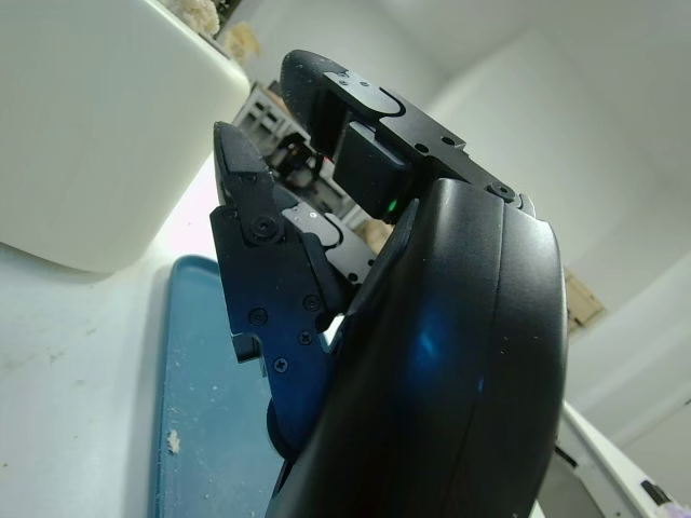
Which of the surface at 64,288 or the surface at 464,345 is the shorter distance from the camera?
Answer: the surface at 464,345
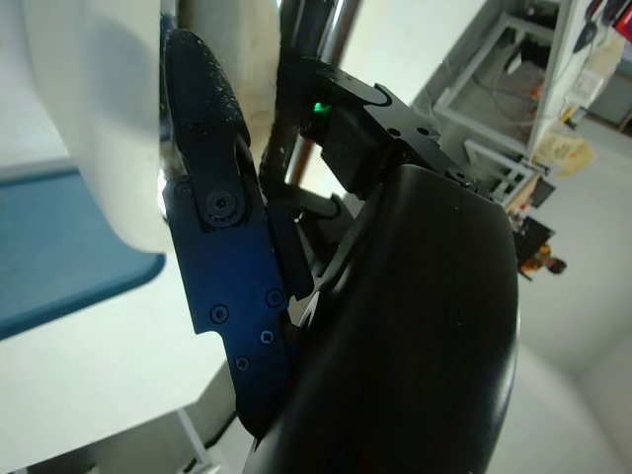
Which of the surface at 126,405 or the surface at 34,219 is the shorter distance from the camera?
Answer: the surface at 34,219
